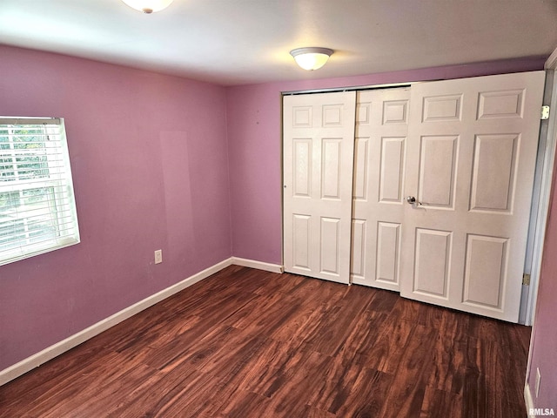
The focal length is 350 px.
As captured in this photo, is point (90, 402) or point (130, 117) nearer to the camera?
point (90, 402)

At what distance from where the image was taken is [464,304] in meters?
3.05

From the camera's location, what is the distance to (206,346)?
2.63 m

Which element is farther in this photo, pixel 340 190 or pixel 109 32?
pixel 340 190

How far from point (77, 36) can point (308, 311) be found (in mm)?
2653

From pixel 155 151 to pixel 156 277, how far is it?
119 centimetres

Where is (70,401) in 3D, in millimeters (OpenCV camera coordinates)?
(-1247, 1153, 2078)

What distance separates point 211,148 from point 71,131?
156cm

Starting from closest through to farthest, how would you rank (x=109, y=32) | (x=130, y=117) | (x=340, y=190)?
(x=109, y=32) < (x=130, y=117) < (x=340, y=190)

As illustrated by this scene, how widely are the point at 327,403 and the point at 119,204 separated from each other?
217 centimetres

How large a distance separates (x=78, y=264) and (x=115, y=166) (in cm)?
81

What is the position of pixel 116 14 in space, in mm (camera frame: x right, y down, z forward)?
(-754, -904, 1606)

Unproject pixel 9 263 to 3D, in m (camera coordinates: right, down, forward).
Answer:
(-1.72, 0.35, 2.20)

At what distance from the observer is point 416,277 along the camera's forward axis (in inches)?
128

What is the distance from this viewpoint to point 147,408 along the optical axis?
201 centimetres

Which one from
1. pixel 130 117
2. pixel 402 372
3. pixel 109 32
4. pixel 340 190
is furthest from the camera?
pixel 340 190

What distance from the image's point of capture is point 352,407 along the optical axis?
202cm

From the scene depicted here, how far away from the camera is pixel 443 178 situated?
118 inches

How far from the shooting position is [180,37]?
78.4 inches

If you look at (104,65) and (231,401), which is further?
(104,65)

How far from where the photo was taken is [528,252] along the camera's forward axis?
2756 mm

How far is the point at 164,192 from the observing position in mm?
3307

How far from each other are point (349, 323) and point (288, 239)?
1316 mm
